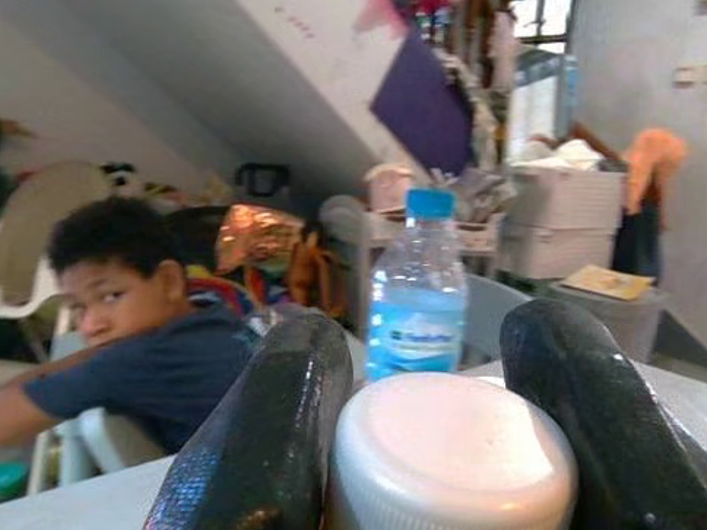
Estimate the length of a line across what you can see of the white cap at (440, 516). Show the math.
Real span ≈ 2.6 cm
Edges: (326, 508), (568, 525)
Span in the image = √((568 - 326)² + (525 - 508)²) = 243 px
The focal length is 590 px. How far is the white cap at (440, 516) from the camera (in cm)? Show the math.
Depth = focal length · real span / span in the image = 590 · 2.6 / 243 = 6.3 cm
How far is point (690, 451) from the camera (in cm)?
6.2
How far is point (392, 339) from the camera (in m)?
0.358
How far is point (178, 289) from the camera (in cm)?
88.9
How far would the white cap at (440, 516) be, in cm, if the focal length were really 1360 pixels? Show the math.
Depth = focal length · real span / span in the image = 1360 · 2.6 / 243 = 14.6 cm
